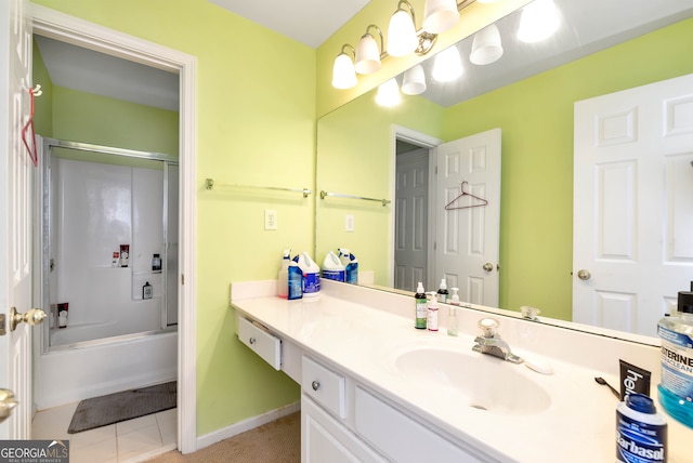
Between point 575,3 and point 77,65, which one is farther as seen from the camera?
point 77,65

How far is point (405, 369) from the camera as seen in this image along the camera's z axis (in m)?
0.94

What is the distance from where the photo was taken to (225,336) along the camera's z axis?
5.50 feet

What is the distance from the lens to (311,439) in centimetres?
100

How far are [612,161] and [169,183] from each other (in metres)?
3.11

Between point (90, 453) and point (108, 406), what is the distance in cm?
50

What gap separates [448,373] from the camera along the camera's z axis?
98cm

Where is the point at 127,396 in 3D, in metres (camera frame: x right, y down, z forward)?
(-1.51, 1.14, 2.09)

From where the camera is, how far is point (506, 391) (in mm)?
850

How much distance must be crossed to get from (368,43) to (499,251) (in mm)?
1136

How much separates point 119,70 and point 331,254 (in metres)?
2.02

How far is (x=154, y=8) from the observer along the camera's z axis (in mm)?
1459

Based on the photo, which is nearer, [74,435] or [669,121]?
[669,121]

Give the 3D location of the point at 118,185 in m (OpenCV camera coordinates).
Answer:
(-2.08, -0.42, 2.78)

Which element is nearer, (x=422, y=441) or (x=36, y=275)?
(x=422, y=441)

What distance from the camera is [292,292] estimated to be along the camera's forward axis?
169cm

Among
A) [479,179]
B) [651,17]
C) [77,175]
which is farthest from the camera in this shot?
[77,175]

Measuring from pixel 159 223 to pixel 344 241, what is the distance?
209 centimetres

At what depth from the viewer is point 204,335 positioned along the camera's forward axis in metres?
1.61

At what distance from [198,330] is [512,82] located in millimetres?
1799

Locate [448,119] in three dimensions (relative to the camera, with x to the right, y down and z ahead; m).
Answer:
(0.43, -0.47, 1.27)

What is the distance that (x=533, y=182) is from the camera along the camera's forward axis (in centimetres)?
103

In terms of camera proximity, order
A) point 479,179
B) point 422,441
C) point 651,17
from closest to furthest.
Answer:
point 422,441
point 651,17
point 479,179
